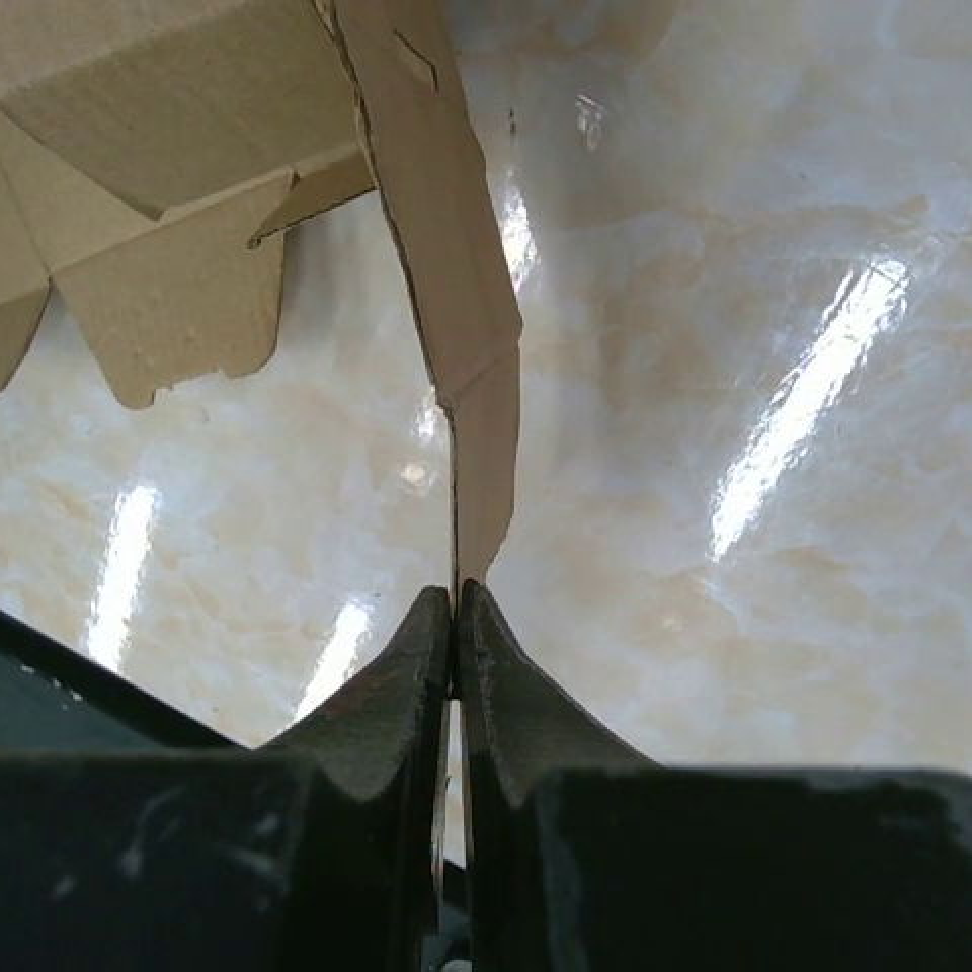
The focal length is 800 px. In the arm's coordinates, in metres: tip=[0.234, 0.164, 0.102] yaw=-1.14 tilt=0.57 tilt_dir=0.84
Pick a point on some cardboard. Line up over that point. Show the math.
Cardboard: pixel (286, 110)
Going straight down, the gripper lands at: (538, 456)
Gap right in the picture: about -0.052 m
Gap up in the picture: about 0.089 m
Picture right, in the arm's axes = (cos(yaw), sin(yaw)) = (cos(-1.14), sin(-1.14)) = (0.418, -0.909)
Picture up, in the arm's axes = (-sin(yaw), cos(yaw)) = (0.909, 0.418)
Move = gap right * picture right + gap up * picture up = -0.052 * (0.418, -0.909) + 0.089 * (0.909, 0.418) = (0.059, 0.084) m
New position = tip + move = (0.234, 0.164) + (0.059, 0.084) = (0.293, 0.248) m
Distance to move = sqrt(0.059^2 + 0.084^2) = 0.103 m
Lined up before the move (within 0.02 m)? 0.103 >= 0.02, so no
